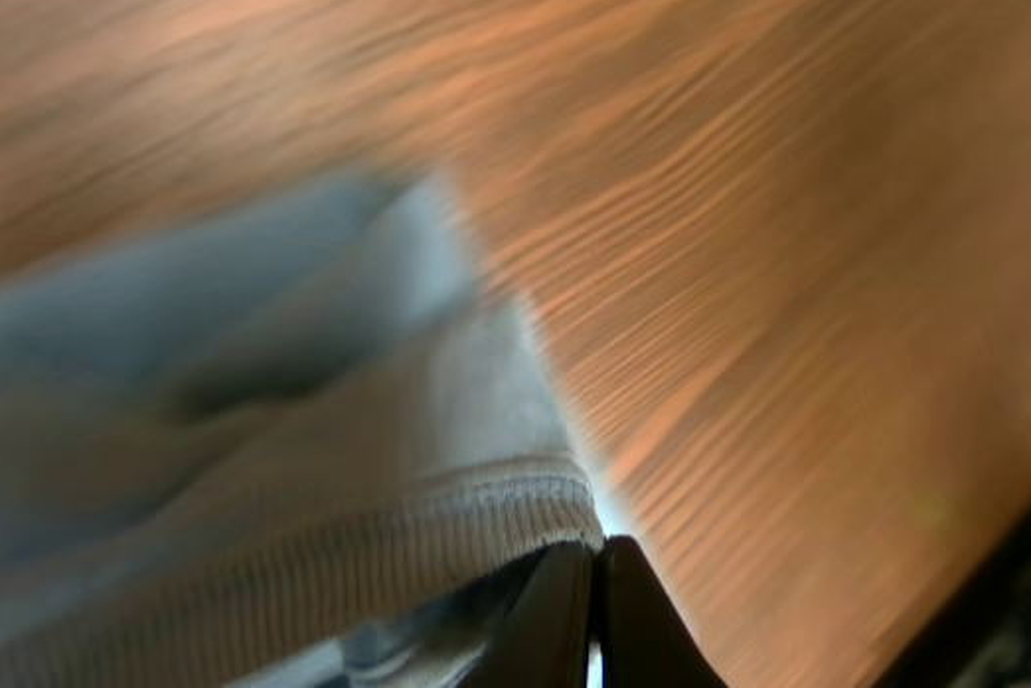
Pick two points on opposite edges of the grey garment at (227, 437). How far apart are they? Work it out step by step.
True size ≈ 10.1 cm
Edge pixels: (160, 236), (299, 648)
Size in the image = sqrt((299 - 160)^2 + (648 - 236)^2) = 435 px
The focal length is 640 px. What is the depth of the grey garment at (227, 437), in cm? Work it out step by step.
Depth = focal length * true size / size in the image = 640 * 10.1 / 435 = 14.9 cm
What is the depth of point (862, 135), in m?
0.244
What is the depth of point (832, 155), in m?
0.239
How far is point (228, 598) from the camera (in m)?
0.148
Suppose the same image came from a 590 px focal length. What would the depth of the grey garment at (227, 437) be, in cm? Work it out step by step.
Depth = focal length * true size / size in the image = 590 * 10.1 / 435 = 13.7 cm
